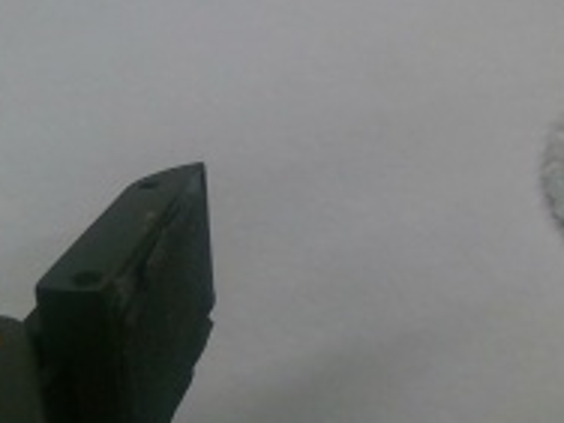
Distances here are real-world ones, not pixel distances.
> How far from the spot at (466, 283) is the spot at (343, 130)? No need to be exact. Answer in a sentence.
It's about 53 mm.
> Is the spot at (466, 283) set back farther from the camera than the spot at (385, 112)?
No
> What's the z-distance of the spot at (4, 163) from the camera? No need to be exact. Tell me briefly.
167 mm from the camera.
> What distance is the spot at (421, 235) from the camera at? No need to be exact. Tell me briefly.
Roughly 155 mm.
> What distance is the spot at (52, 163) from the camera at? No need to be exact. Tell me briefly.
Around 167 mm.
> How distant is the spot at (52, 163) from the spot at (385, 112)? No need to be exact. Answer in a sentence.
I'd say 87 mm.
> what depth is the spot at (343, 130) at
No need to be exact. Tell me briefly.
Roughly 174 mm.
